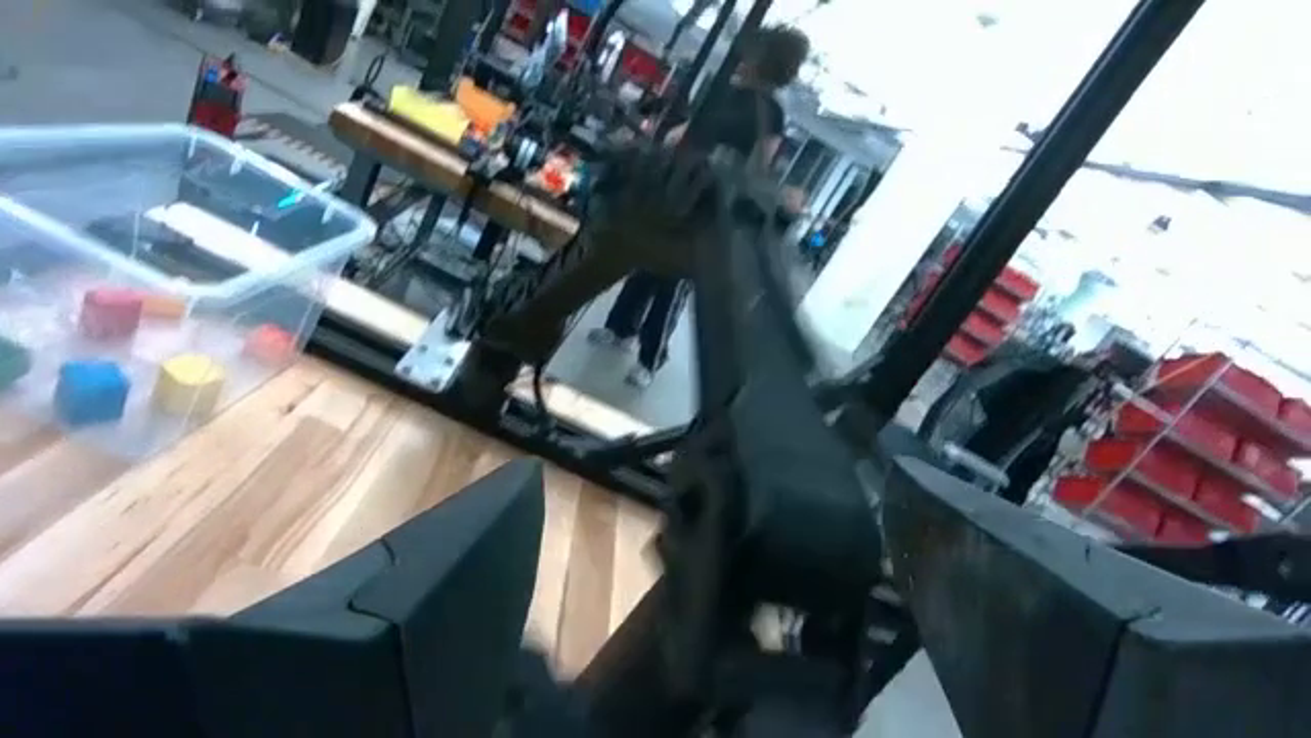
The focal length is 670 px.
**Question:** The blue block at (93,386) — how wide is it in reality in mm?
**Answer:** 48 millimetres

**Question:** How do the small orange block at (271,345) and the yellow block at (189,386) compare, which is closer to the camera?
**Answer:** The yellow block

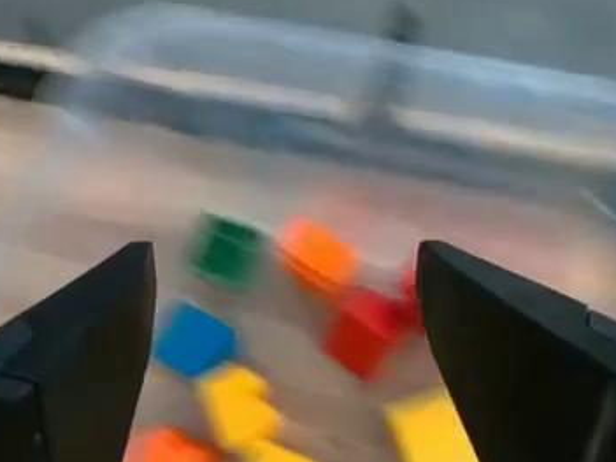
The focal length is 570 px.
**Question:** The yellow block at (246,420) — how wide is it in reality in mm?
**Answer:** 27 millimetres

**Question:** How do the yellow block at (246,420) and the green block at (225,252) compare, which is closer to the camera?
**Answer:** The yellow block

